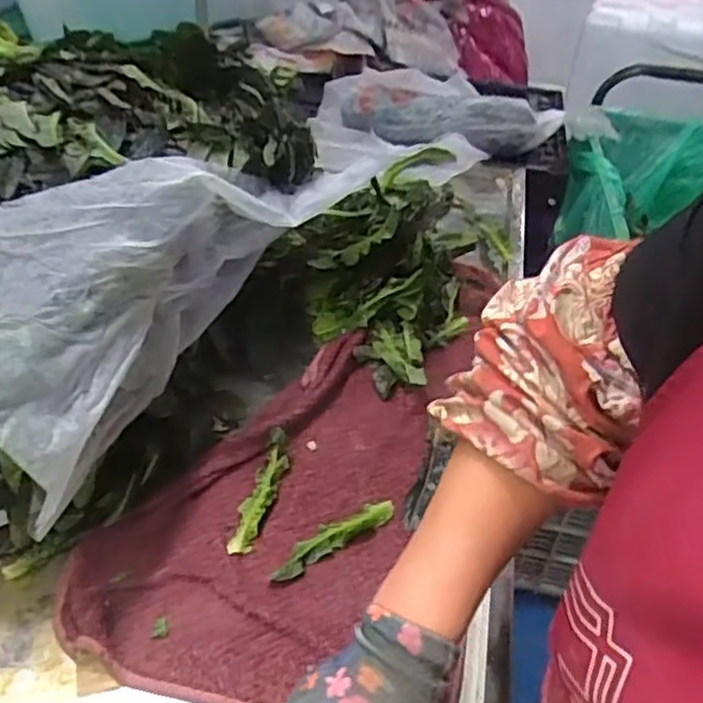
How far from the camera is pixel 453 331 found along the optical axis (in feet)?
2.52

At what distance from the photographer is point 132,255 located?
495 millimetres

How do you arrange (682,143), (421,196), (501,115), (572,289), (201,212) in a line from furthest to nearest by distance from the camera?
(682,143)
(501,115)
(421,196)
(201,212)
(572,289)

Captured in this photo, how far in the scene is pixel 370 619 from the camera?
37.0cm

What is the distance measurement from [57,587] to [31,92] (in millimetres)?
383

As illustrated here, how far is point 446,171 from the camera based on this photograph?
1045 mm

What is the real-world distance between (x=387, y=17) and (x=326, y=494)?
3.435ft

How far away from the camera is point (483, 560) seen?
0.38 meters

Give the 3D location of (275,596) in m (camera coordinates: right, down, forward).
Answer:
(-0.057, 0.185, 0.522)

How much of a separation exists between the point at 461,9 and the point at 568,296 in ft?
4.22

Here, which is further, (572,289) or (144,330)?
(144,330)

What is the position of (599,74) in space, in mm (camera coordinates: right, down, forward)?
(509, -567, 1417)

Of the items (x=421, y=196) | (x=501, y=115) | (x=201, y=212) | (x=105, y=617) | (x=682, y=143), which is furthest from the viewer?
(x=682, y=143)

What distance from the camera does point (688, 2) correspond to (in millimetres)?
1512

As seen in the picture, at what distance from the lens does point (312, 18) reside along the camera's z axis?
1154 mm

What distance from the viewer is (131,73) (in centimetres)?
59.5

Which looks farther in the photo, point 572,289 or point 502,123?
point 502,123

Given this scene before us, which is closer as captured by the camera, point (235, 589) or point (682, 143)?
point (235, 589)

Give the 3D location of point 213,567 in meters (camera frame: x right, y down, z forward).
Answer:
(-0.107, 0.167, 0.536)

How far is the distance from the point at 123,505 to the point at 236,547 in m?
0.10

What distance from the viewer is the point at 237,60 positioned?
63.9cm

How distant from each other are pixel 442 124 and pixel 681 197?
0.48 metres

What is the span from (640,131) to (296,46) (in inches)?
24.43
